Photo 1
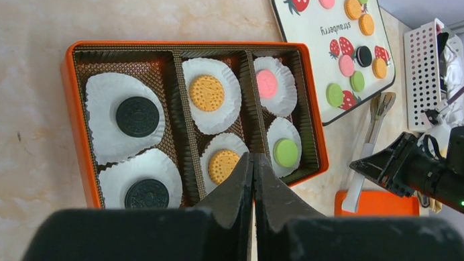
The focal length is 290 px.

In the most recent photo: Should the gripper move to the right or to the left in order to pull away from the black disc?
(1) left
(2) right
(2) right

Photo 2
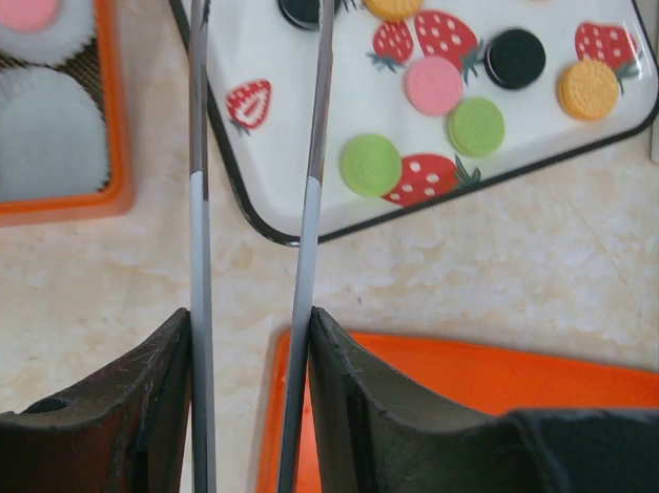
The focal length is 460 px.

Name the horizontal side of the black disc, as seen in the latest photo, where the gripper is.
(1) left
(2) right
(1) left

